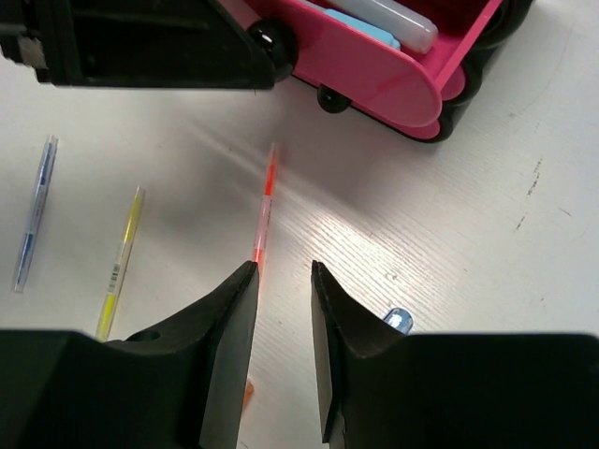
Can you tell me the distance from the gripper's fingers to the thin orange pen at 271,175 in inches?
7.7

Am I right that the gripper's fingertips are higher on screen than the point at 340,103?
no

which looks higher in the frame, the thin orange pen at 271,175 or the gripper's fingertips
the thin orange pen at 271,175

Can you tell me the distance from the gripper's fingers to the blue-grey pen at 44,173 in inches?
12.9

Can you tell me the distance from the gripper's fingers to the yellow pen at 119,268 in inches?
9.1

